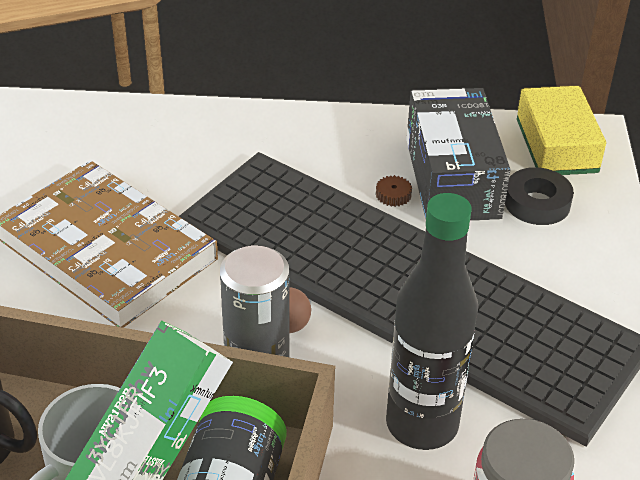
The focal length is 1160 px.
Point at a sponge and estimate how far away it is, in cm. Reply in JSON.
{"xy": [561, 130], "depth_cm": 116.9}
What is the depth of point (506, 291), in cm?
103.3
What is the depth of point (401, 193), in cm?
113.8
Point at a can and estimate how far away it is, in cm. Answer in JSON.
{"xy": [255, 300], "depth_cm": 87.1}
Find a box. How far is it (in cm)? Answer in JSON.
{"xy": [458, 149], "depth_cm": 110.6}
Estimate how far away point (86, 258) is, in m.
1.044
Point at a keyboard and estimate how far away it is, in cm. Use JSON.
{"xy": [368, 267], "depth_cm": 105.2}
